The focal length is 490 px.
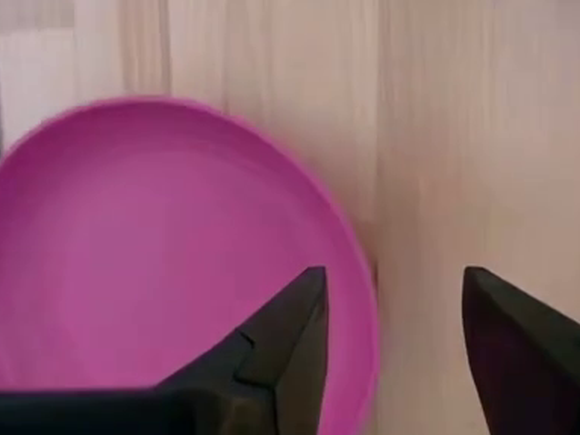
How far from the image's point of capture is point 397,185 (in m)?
0.203

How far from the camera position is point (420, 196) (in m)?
0.201

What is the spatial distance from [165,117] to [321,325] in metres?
0.151

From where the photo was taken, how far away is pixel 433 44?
19.1 centimetres

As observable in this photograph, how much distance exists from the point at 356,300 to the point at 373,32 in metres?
0.109

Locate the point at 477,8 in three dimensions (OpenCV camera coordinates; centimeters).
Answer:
(7.4, -8.2, 18.4)

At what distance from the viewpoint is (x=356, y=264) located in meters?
0.193

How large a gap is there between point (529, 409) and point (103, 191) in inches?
8.18

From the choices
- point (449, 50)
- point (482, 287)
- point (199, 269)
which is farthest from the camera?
point (199, 269)

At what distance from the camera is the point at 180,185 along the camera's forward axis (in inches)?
8.94

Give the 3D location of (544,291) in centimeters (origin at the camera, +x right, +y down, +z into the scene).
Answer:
(10.5, 3.1, 19.2)

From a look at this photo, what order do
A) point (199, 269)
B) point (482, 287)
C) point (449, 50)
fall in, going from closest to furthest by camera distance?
point (482, 287), point (449, 50), point (199, 269)

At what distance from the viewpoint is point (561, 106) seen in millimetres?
180

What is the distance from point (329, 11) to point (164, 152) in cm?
9.3

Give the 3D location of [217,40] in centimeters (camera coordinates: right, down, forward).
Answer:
(-3.1, -7.6, 21.8)

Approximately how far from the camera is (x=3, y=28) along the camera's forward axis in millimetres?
247

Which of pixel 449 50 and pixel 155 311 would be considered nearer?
pixel 449 50

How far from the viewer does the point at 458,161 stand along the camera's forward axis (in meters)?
0.195

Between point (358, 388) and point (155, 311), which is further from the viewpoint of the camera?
point (155, 311)

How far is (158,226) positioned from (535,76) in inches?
6.82

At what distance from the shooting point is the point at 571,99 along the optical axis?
17.9cm

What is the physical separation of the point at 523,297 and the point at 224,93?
169mm

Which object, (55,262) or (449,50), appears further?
(55,262)
